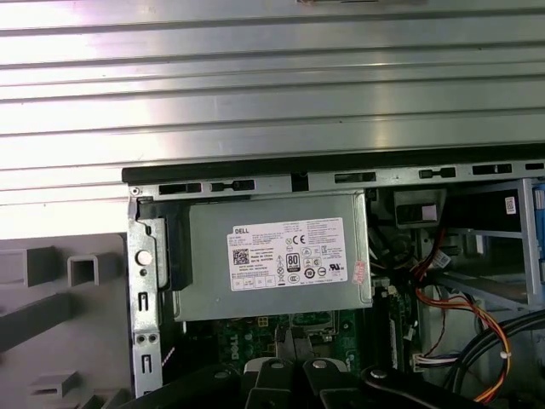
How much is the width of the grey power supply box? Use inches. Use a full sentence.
Edge to edge, the grey power supply box spans 3.0 inches.
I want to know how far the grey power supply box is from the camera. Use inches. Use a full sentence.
The grey power supply box is at a depth of 8.8 inches.
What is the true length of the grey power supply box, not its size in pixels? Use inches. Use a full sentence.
The estimated length of the grey power supply box is 4.6 inches.
